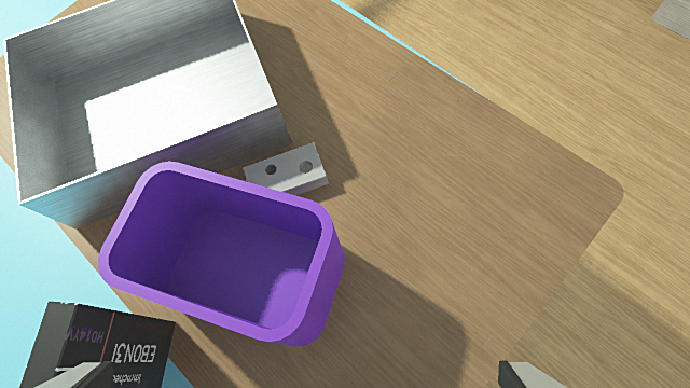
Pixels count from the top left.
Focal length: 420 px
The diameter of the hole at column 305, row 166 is 11 millimeters.
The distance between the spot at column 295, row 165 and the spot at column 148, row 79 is 180 millimeters.
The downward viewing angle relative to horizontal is 68 degrees.
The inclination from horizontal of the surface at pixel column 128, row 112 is 0 degrees.
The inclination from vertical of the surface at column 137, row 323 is 0 degrees.
